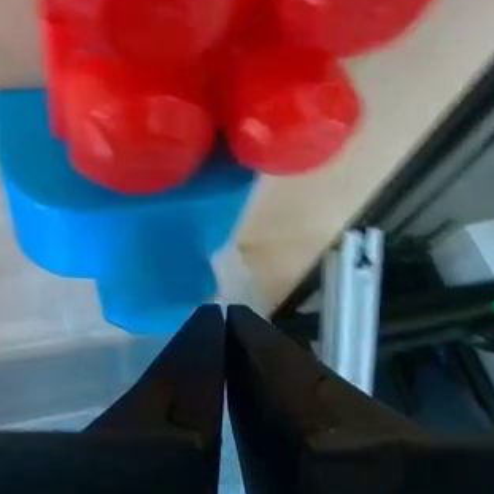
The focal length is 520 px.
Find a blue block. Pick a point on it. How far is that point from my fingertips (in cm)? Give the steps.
Where the fingertips would meet: pixel (227, 331), depth ≈ 11.0 cm
Blue block: pixel (138, 243), depth ≈ 11.4 cm
Forward = object depth - fingertip depth = 11.4 - 11.0 = 0.4 cm
Right of the fingertips ≈ -1.9 cm
Down from the fingertips ≈ -1.8 cm
Total distance = √(forward² + right² + down²) = √(0.4² + (-1.9)² + (-1.8)²) = 2.6 cm
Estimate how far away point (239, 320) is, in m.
0.095
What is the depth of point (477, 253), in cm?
255.4
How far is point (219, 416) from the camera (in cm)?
6.3
